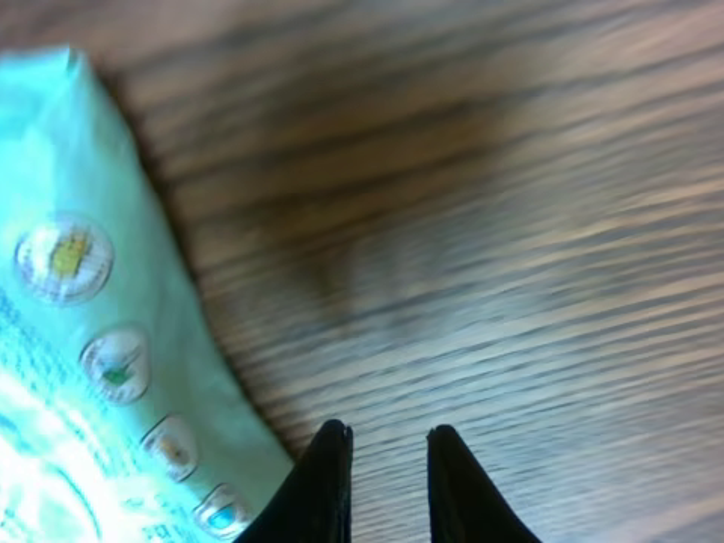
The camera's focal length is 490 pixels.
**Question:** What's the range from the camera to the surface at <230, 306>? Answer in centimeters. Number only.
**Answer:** 11.3

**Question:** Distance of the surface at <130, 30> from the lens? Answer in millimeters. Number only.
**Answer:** 92

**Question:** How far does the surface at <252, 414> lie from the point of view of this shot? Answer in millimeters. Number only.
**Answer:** 123

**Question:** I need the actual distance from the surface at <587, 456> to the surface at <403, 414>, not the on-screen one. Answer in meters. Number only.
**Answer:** 0.053

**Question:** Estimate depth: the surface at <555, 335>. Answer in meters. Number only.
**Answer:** 0.114

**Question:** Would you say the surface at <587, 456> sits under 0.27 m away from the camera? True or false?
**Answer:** true

